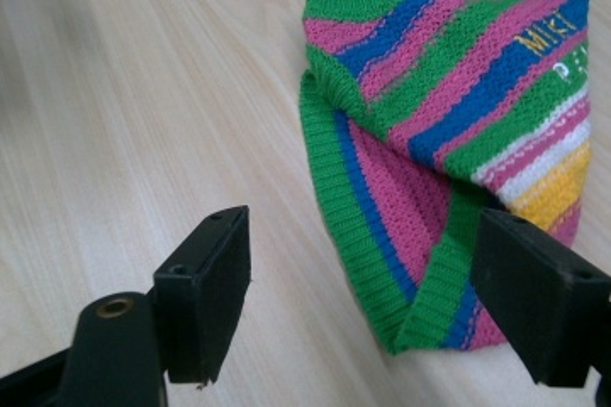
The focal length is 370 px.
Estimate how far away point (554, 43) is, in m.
0.161
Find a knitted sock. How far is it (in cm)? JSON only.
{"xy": [443, 87], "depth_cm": 16.9}
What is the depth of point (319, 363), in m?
0.145
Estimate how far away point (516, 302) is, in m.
0.079
